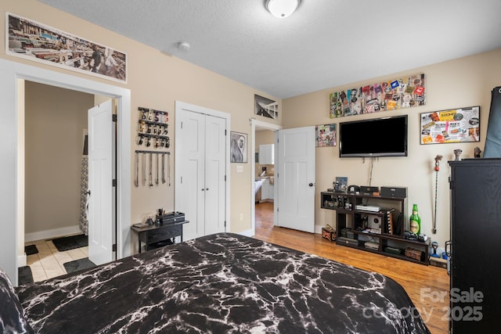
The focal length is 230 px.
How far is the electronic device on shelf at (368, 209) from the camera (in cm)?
354.6
